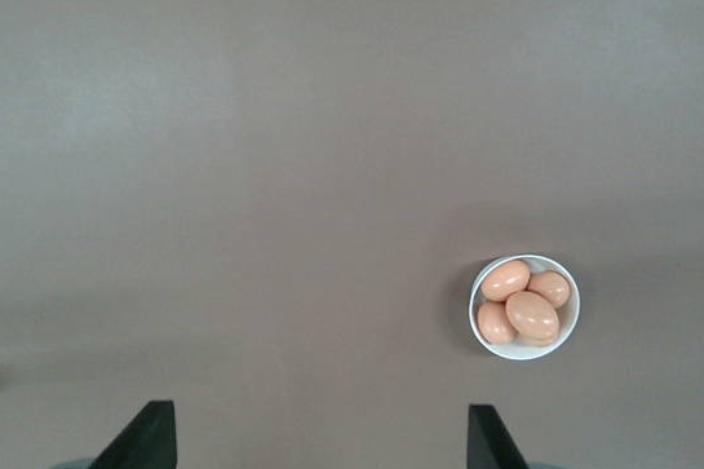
Which way, right or left, should you tell someone standing behind the camera and facing the same way to turn so the egg at (508,278) is straight ahead? Format: JSON
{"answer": "right"}
To push the white bowl at (517,352) off the farther of the photo's left and right edges, which side of it do I poke, right or left? Format: JSON
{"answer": "right"}
